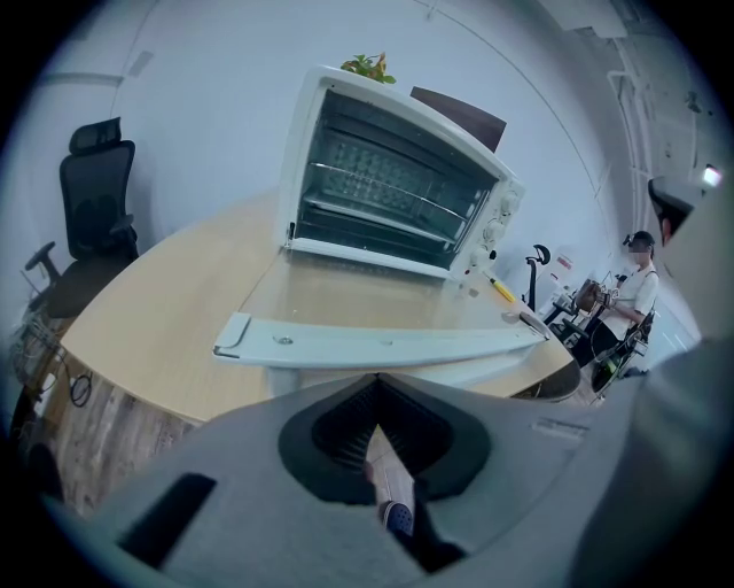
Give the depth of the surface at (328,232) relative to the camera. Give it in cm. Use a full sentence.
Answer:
The camera is separated from the surface at (328,232) by 29.6 cm.
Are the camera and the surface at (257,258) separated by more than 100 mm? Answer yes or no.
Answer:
yes
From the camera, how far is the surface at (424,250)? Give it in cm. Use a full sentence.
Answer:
In this image, the depth of the surface at (424,250) is roughly 39.0 cm.
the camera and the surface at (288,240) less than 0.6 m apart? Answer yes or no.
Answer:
yes
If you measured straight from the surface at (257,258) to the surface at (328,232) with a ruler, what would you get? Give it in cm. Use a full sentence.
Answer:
The surface at (328,232) lies at a distance from the surface at (257,258) of about 12.8 cm.
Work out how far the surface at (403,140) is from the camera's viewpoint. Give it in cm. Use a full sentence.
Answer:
Relative to the camera, the surface at (403,140) sits at a depth of 24.0 cm.
